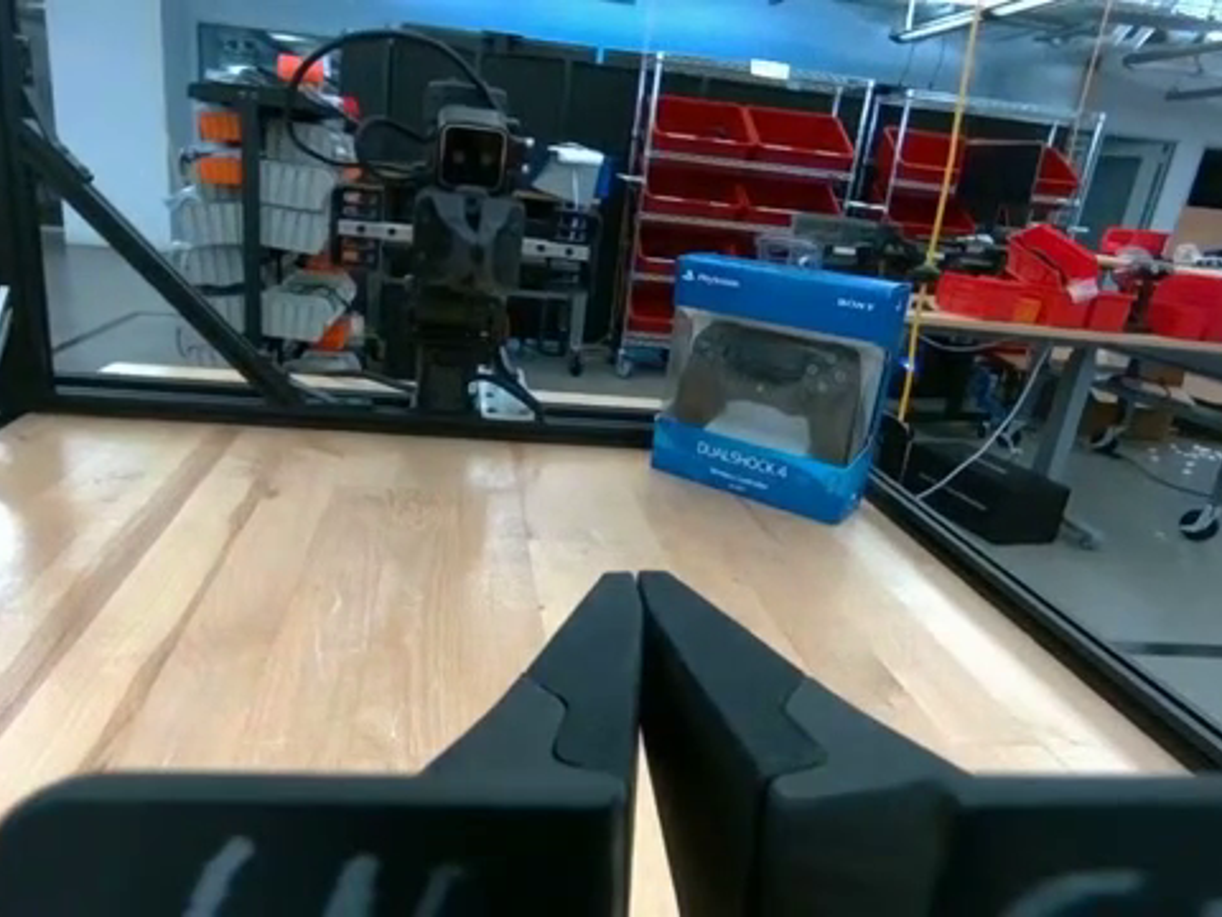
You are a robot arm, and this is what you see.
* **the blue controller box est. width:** 6.6 inches
